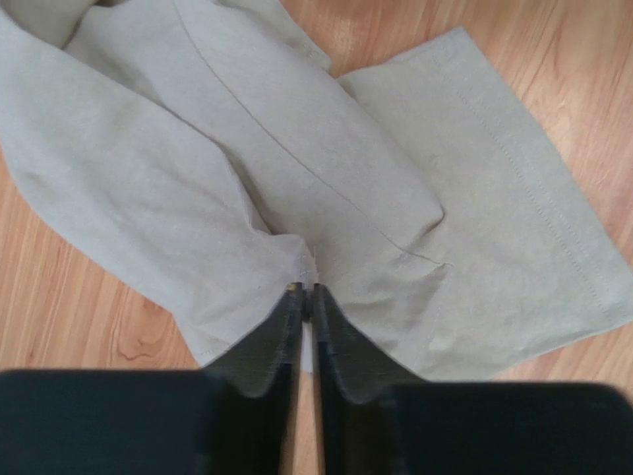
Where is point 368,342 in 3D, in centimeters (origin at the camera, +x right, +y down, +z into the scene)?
(1.1, 2.3, 9.3)

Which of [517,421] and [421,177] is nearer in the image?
[517,421]

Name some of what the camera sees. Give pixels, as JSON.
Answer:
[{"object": "tan t-shirt", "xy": [278, 148]}]

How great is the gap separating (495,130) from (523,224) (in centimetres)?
5.3

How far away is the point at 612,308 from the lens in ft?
0.74

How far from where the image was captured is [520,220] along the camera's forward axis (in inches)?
9.17

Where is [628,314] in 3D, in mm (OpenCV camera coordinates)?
(163, 40, 224)

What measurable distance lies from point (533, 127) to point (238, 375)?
0.22 m

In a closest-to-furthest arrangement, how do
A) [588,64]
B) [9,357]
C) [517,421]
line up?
[517,421]
[588,64]
[9,357]

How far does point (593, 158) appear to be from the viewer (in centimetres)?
22.4

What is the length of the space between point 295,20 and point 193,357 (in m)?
0.22

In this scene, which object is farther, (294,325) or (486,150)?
(486,150)

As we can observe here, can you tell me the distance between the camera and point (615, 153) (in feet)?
0.73

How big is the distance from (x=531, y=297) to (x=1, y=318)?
36.1 cm

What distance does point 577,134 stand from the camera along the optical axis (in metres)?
0.22

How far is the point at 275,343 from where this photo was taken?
9.1cm

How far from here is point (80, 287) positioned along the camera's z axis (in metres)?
0.29

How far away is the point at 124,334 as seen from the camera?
29.0 centimetres
